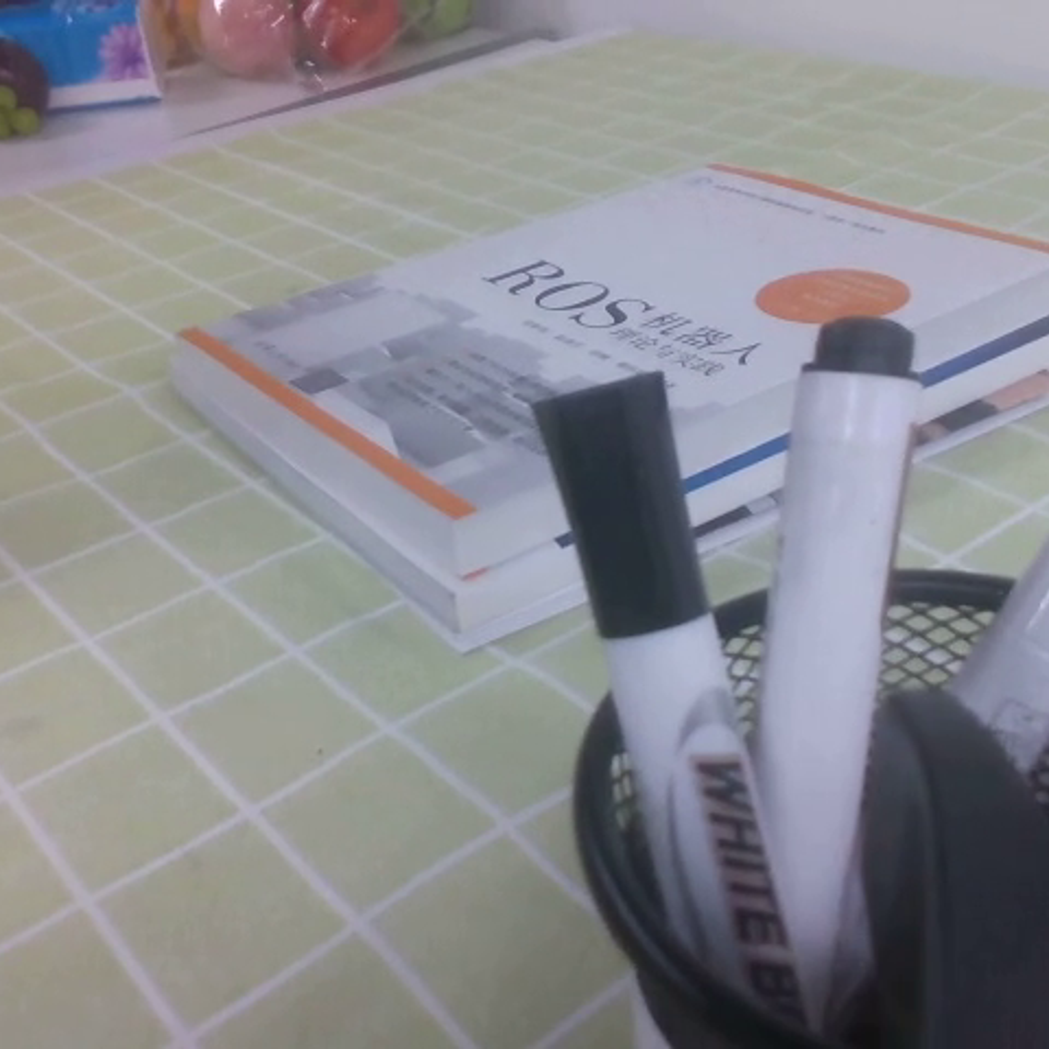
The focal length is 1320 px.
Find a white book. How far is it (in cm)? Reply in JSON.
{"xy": [394, 381], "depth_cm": 42.3}
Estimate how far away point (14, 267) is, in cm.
65.9
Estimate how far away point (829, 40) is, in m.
0.904
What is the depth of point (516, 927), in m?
0.271
